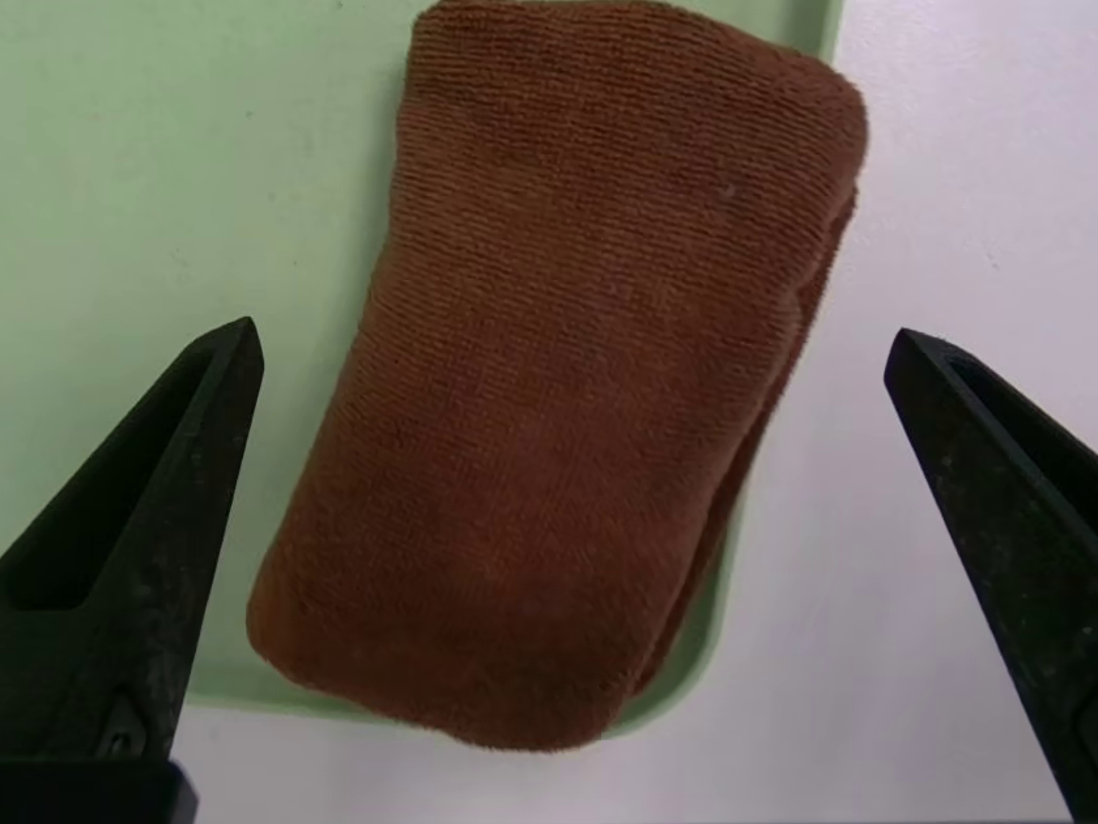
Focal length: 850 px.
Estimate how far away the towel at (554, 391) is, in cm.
13.9
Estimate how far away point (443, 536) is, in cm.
13.7
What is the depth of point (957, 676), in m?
0.21
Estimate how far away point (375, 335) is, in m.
0.14
